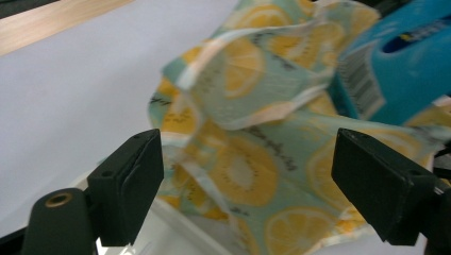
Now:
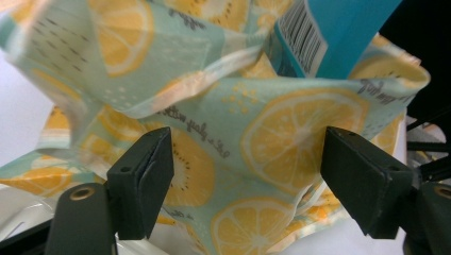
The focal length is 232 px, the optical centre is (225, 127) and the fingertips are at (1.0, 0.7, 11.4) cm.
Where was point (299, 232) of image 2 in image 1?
[325, 240]
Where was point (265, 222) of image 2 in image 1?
[311, 228]
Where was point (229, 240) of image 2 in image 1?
[279, 237]
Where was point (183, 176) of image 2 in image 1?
[249, 181]
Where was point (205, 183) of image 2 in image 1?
[268, 189]
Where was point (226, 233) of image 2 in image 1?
[277, 231]
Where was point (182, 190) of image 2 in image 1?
[246, 192]
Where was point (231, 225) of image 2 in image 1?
[283, 226]
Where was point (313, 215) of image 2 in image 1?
[339, 227]
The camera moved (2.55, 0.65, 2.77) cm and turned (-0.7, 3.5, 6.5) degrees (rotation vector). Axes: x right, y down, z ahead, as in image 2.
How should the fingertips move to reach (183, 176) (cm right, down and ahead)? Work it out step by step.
In image 1: (249, 181)
Lens distortion: small
With the camera's turn undone = (249, 181) rotated by (0.7, -3.5, -6.5) degrees = (240, 176)
Parallax in x = 240 - 183 = 57 px
Pixels from centre = 240 - 225 = 15 px
Depth = (focal length · move right - pixels from centre · move ahead) / parallax = (232 · 2.55 - 15 · 2.77) / 57 = (591.6 - 41.55) / 57 = 550.05 / 57 = 9.6 cm
Right of the camera = (x - centre x) · depth / focal length = (183 - 225) · 9.6 / 232 = -1.7 cm
Down from the camera = (y - centre y) · depth / focal length = (176 - 127) · 9.6 / 232 = 2.0 cm
From the fingertips = (right, down, depth) - fingertips = (-1.7, 2.0, 9.6) - (1.0, 0.7, 11.4) = (-2.7, 1.3, -1.8) cm
Between the fingers? maybe
